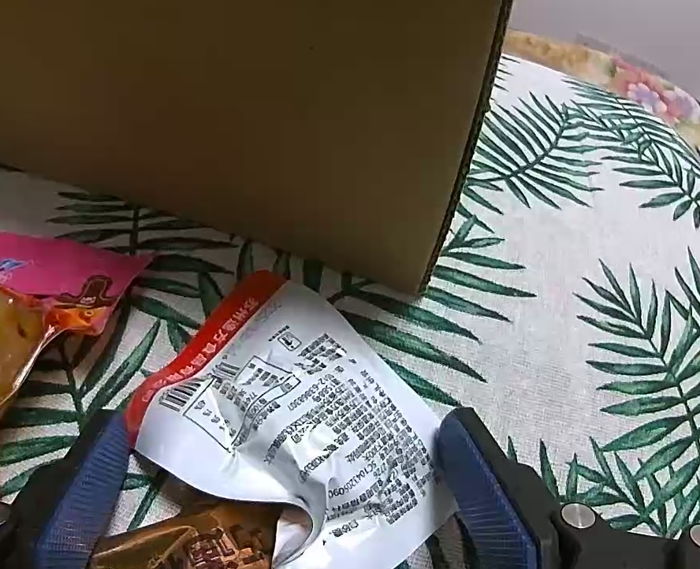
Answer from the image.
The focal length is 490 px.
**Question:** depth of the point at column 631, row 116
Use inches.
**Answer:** Around 10.2 in.

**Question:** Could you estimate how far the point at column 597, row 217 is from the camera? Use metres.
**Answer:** That's 0.189 m.

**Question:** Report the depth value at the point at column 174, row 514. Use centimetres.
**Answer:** I'd estimate 10.3 cm.

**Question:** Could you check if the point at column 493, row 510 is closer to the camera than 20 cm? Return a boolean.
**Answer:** true

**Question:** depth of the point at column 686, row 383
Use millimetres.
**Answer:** Its depth is about 141 mm.

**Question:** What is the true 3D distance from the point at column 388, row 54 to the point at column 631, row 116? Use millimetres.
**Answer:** About 248 mm, straight-line.

